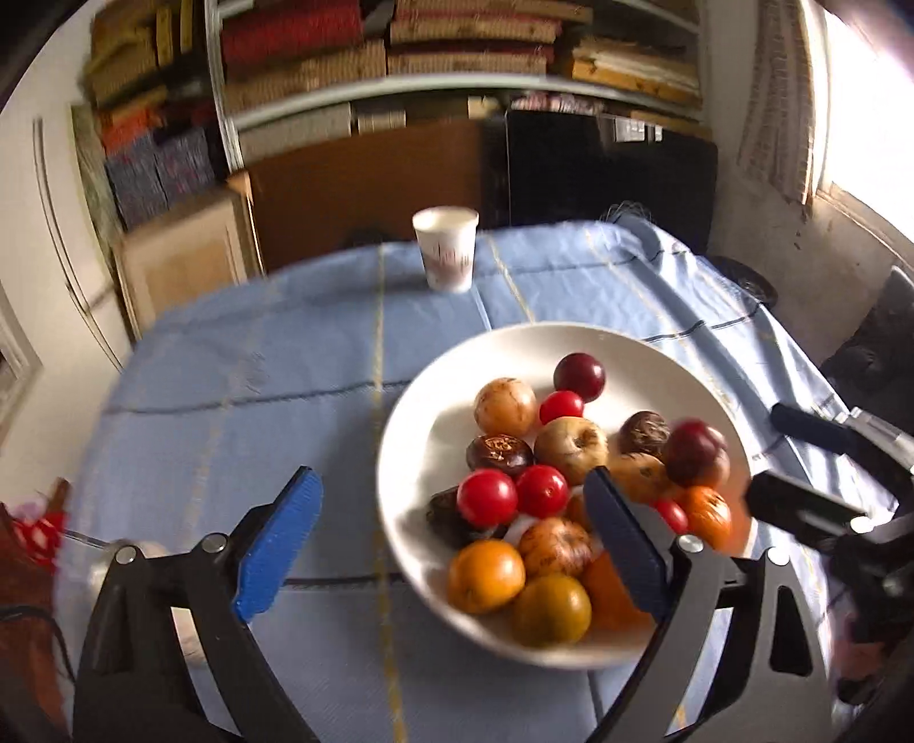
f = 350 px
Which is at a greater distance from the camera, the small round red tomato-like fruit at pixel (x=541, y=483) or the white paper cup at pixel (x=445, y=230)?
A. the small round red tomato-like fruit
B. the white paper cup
B
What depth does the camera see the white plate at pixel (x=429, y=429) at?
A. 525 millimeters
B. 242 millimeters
B
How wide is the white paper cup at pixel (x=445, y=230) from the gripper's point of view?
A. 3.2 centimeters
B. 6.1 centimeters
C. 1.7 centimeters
B
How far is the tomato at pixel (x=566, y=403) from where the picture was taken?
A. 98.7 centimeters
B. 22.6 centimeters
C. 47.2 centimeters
B
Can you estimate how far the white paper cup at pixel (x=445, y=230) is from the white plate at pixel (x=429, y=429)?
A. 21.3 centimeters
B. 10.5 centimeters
A
